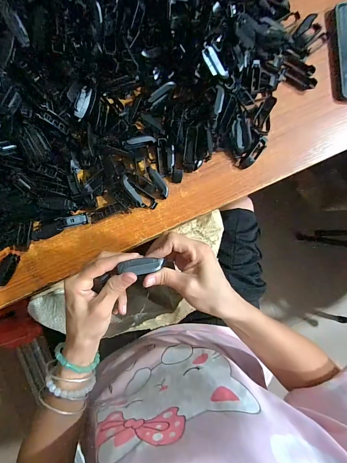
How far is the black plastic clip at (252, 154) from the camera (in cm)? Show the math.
Endpoints: (266, 136), (239, 169)
Physical size ~ 6.6 cm
Apparent size = sqrt((266 - 239)**2 + (169 - 136)**2) = 43 px
Focal length ~ 260 px
Distance from the camera = focal length * physical size / apparent size = 260 * 6.6 / 43 = 39.9 cm
